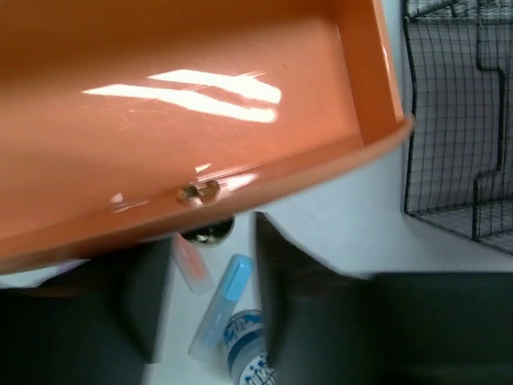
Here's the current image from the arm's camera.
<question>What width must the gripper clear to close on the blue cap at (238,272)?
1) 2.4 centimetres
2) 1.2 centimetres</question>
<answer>1)</answer>
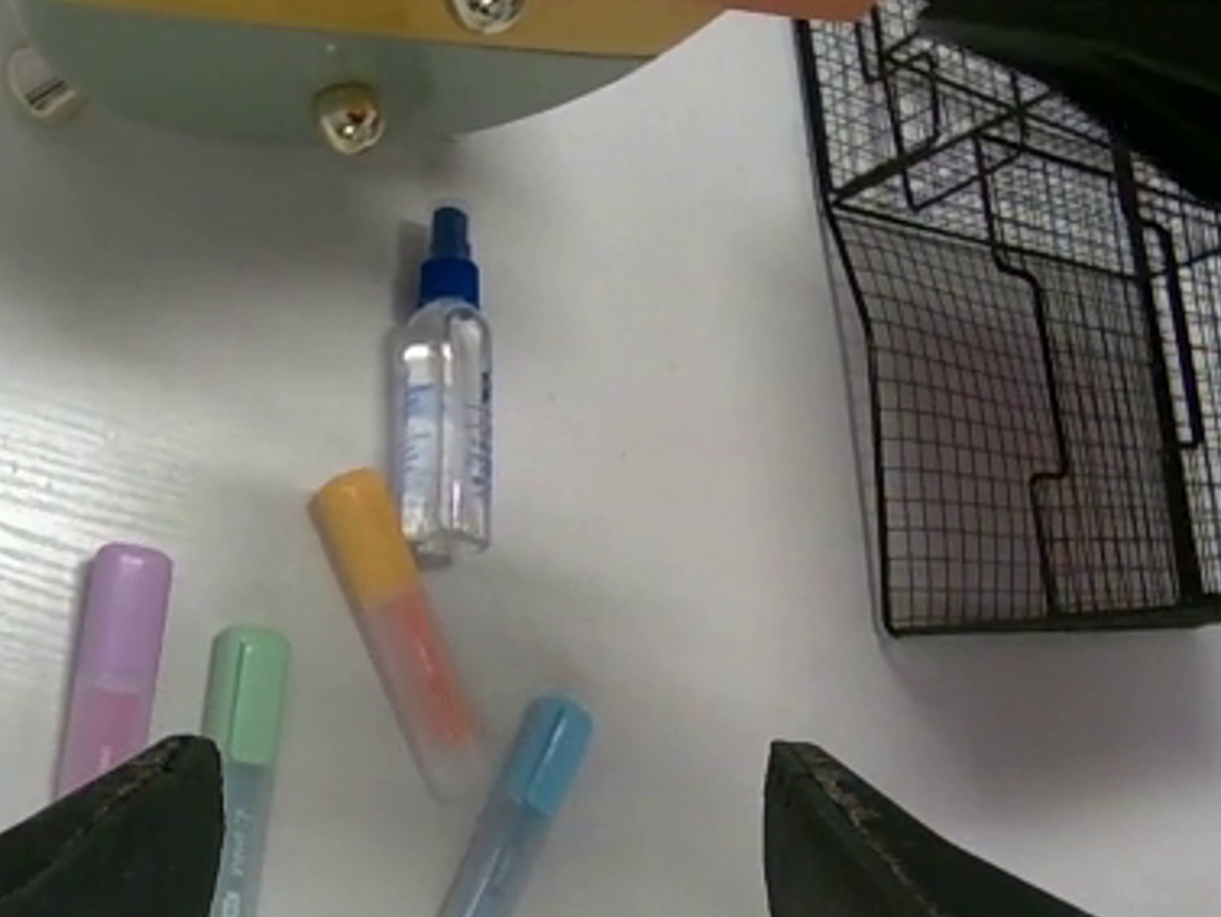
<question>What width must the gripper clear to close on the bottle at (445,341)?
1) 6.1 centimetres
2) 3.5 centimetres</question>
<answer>2)</answer>
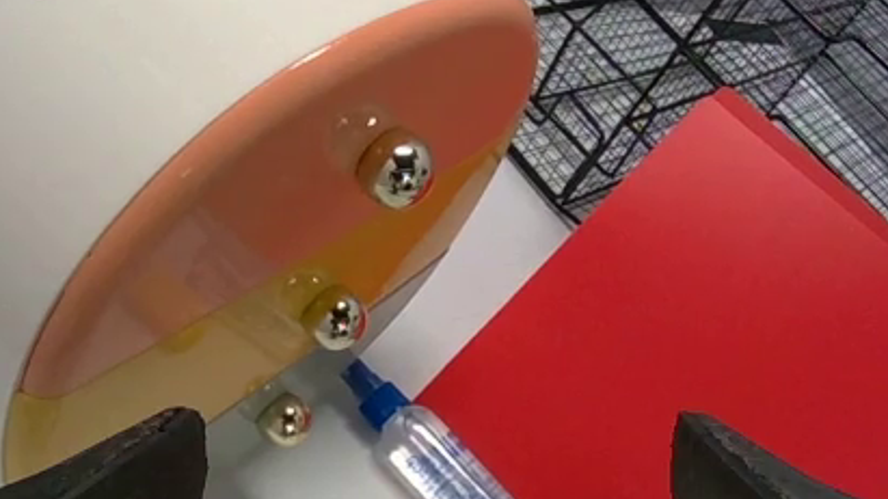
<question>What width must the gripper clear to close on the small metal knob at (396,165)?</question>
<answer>2.1 centimetres</answer>
